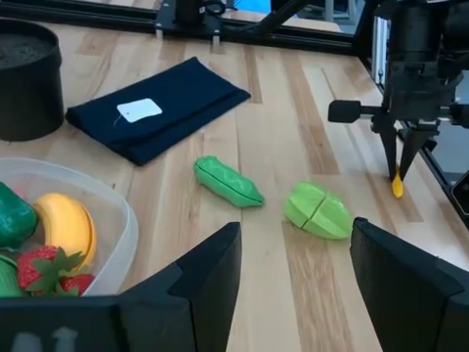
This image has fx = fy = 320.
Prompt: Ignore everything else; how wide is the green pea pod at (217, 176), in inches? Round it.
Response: The green pea pod at (217, 176): about 1 in.

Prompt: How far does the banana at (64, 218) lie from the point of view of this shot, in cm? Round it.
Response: Somewhere near 27 cm.

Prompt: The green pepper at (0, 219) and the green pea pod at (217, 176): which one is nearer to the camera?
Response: It looks like the green pepper is nearer.

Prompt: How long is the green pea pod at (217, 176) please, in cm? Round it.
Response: It's 9 cm long.

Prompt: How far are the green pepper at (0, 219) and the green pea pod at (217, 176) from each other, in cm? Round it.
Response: Roughly 19 cm.

